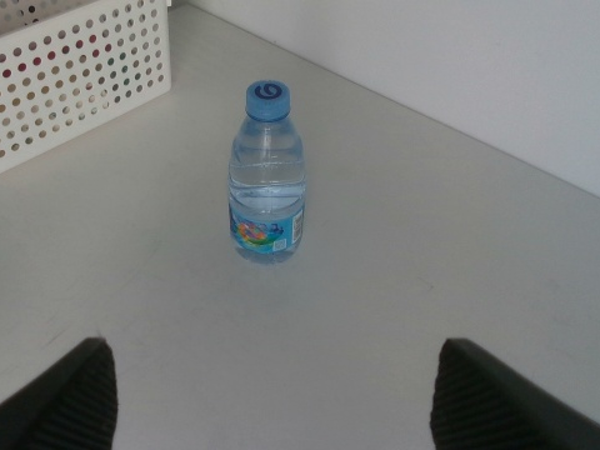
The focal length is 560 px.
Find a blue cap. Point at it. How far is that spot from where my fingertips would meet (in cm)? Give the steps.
Where the fingertips would meet: at (278, 374), depth ≈ 11.9 cm
Blue cap: at (268, 93), depth ≈ 41.4 cm
Forward = object depth - fingertip depth = 41.4 - 11.9 = 29.5 cm
Right of the fingertips ≈ 0.9 cm
Down from the fingertips ≈ -12.7 cm
Total distance = √(forward² + right² + down²) = √(29.5² + 0.9² + (-12.7)²) = 32.1 cm
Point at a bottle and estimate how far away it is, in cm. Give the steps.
Location: (268, 166)
Opposite edges: (229, 171), (304, 171)
Size in pixels = 304 - 229 = 75 px
Real size ≈ 5.9 cm
Depth = focal length · real size / size in pixels = 560 · 5.9 / 75 = 44.1 cm
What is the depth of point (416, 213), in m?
0.56
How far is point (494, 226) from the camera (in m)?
0.55
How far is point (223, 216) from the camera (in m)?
0.56
